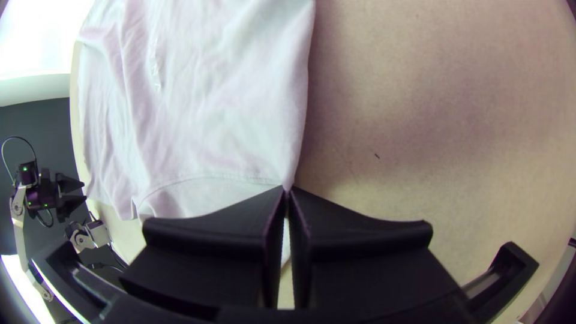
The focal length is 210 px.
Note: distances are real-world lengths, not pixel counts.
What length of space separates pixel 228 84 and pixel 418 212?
0.143 metres

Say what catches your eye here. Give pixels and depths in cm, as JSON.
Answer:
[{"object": "t-shirt", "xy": [228, 120], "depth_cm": 12.6}]

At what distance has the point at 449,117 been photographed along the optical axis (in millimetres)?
84

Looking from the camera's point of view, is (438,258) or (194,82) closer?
(438,258)

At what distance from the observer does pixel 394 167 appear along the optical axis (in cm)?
10.0

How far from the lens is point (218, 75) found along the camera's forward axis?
131 millimetres

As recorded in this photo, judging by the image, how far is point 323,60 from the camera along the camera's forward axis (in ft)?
0.347

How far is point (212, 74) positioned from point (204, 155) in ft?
0.188

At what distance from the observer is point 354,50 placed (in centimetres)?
9.9

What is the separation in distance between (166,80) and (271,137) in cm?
11.6

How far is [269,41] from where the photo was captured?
115 millimetres

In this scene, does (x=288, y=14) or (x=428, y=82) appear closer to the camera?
(x=428, y=82)

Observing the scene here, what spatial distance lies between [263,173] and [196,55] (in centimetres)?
10.1

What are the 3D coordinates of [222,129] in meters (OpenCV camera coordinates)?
(-0.041, -0.005, 0.128)

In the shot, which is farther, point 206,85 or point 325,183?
point 206,85

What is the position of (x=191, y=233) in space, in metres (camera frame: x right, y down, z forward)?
(-0.020, 0.020, 0.037)

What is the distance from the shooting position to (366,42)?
0.313ft

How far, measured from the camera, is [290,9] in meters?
0.106
